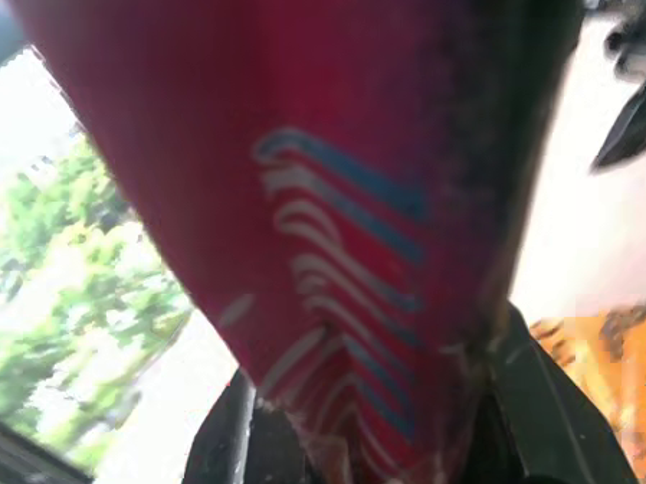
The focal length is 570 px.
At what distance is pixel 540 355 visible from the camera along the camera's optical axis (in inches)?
2.75

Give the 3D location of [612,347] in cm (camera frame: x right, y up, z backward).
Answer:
(14.7, -5.4, -28.4)

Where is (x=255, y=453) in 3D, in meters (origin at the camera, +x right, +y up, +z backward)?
(-0.008, -0.024, -0.062)

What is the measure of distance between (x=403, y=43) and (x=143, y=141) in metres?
0.021

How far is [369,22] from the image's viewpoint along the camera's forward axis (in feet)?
0.133

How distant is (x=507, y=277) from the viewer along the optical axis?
0.183ft

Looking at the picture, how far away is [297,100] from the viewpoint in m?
0.044

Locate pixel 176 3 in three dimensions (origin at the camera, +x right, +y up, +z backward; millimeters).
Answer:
(-10, 16, -39)

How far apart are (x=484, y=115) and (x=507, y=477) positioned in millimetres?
39

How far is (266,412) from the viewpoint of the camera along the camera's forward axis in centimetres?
6.6

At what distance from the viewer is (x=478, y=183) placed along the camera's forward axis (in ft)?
0.156

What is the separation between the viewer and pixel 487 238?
5.1 centimetres

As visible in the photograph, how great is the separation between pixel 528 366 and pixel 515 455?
13 mm

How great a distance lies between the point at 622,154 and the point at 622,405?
0.380 feet

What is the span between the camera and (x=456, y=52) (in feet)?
0.135

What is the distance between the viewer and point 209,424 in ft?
0.219

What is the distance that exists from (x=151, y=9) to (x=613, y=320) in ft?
1.038
